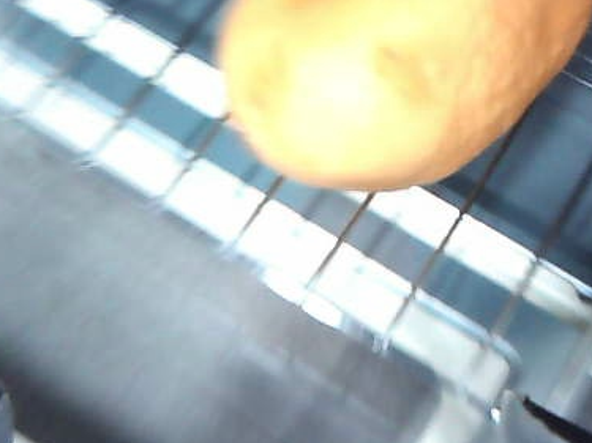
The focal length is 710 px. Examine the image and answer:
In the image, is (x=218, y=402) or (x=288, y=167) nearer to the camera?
(x=288, y=167)

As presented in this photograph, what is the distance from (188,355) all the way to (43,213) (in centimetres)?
7.8

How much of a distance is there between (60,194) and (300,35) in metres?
0.139

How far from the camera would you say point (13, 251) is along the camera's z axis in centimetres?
25.8

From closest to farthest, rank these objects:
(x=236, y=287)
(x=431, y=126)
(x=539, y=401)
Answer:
(x=431, y=126)
(x=539, y=401)
(x=236, y=287)

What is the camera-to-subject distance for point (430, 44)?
16.0cm

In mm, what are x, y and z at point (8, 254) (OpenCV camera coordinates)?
(-105, 12, 258)

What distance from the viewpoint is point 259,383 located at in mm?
245

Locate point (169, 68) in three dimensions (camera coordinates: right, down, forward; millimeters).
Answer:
(-43, -52, 244)

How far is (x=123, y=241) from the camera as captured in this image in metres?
0.262

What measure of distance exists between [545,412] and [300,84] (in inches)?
3.59

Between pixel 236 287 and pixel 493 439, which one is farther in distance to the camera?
pixel 236 287

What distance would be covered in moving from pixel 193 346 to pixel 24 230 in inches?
3.04

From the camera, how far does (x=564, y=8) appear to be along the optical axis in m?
0.174

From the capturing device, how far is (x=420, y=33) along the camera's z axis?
0.523 feet

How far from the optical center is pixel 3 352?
0.244m

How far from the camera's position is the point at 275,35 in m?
0.171

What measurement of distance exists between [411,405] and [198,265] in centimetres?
9.1

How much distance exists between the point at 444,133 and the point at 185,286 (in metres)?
0.124

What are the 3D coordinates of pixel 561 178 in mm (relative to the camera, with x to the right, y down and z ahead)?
(91, -14, 250)

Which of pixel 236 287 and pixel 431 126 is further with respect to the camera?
pixel 236 287

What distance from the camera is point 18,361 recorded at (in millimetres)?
243

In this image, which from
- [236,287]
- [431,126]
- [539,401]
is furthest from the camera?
[236,287]
